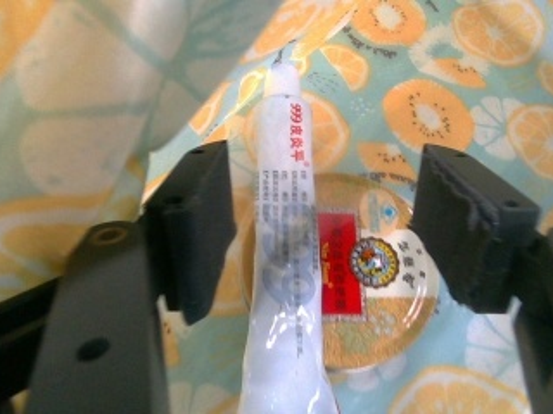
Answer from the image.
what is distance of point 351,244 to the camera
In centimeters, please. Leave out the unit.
13.2
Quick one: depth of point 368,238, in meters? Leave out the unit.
0.134
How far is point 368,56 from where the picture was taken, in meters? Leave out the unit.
0.204
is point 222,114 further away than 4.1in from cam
yes
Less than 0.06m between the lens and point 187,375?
no
